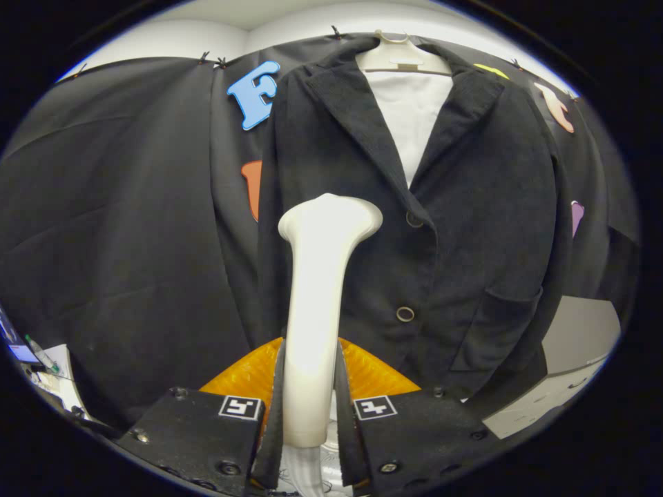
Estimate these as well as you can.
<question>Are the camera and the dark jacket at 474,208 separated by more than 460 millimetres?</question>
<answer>No.</answer>
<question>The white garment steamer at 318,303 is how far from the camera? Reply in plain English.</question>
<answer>About 130 millimetres from the camera.</answer>
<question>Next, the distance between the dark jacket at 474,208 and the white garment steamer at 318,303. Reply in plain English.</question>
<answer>That's roughly 194 millimetres.</answer>
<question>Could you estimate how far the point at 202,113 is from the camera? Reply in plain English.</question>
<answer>The camera is 632 millimetres from the point at 202,113.</answer>
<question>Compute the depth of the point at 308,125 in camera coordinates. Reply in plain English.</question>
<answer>Approximately 239 millimetres.</answer>
